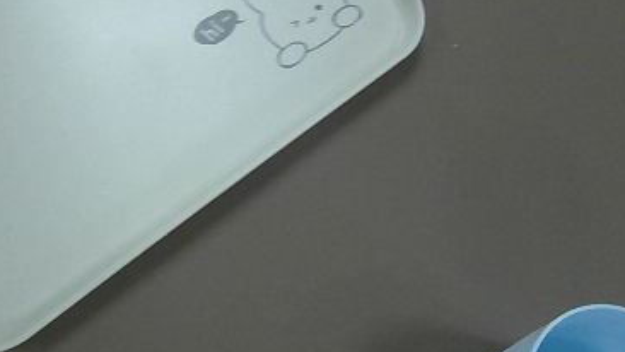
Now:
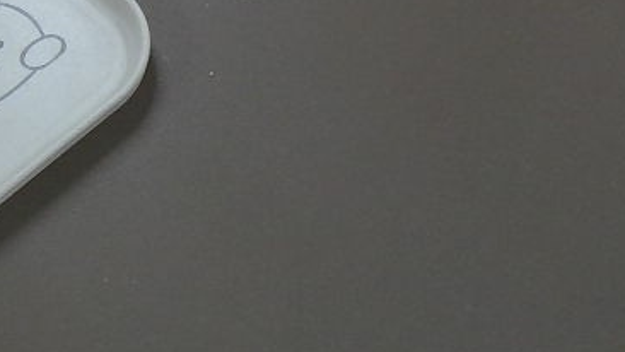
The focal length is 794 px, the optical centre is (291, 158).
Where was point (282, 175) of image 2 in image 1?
[501, 121]
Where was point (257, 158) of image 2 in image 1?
[485, 107]
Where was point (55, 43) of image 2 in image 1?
[355, 11]
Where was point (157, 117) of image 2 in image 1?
[421, 71]
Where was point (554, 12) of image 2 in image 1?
out of view
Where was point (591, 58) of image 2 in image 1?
out of view
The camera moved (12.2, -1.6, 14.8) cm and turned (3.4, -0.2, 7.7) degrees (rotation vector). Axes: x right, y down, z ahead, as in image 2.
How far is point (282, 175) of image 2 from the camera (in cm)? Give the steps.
In image 1: (501, 121)
Lens distortion: small
Without the rotation = (501, 121) rotated by (-3.4, 0.2, -7.7) degrees = (500, 140)
Disparity in x = 500 − 282 = 218 px
Pixels from centre = 500 − 291 = 209 px
Depth = (focal length × move right − pixels from centre × move ahead) ÷ disparity = (794 × 12.2 − 209 × 14.8) ÷ 218 = (9686.8 − 3093.2) ÷ 218 = 6593.6 ÷ 218 = 30.2 cm
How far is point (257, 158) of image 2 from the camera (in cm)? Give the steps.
In image 1: (485, 107)
Lens distortion: small
Without the rotation = (485, 107) rotated by (-3.4, 0.2, -7.7) degrees = (482, 128)
Disparity in x = 482 − 257 = 225 px
Pixels from centre = 482 − 291 = 191 px
Depth = (focal length × move right − pixels from centre × move ahead) ÷ disparity = (794 × 12.2 − 191 × 14.8) ÷ 225 = (9686.8 − 2826.8) ÷ 225 = 6860 ÷ 225 = 30.5 cm
